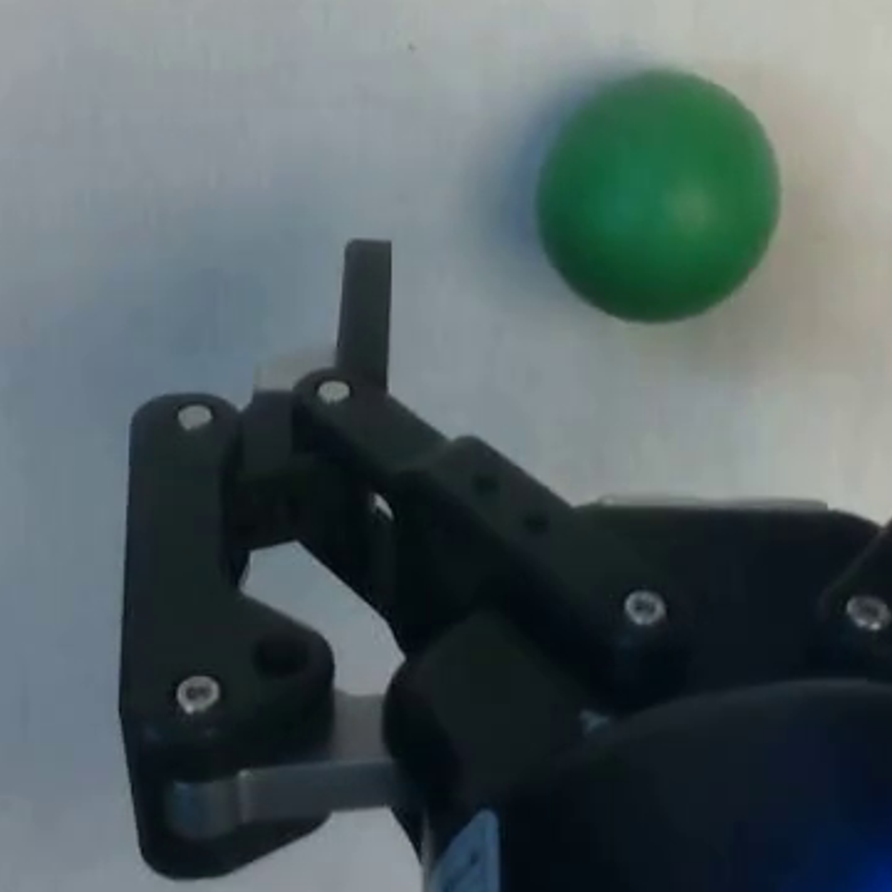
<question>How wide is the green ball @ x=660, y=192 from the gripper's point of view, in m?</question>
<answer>0.042 metres</answer>
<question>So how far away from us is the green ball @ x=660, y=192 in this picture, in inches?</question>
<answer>10.0 inches</answer>
